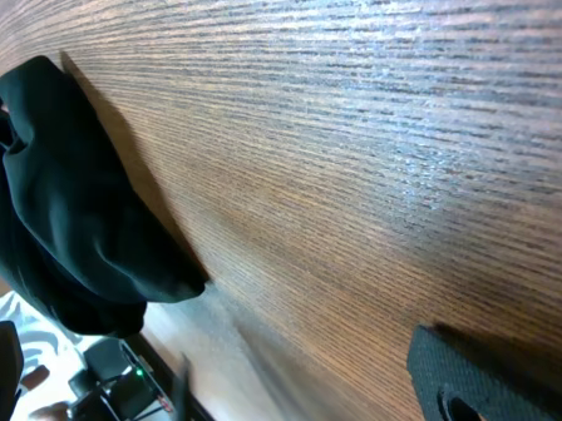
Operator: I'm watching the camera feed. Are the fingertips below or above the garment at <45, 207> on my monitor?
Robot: below
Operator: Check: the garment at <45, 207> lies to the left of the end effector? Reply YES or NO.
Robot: YES
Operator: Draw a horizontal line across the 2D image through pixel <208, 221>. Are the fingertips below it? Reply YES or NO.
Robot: YES
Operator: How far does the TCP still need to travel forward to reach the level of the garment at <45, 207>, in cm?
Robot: ~10.9 centimetres
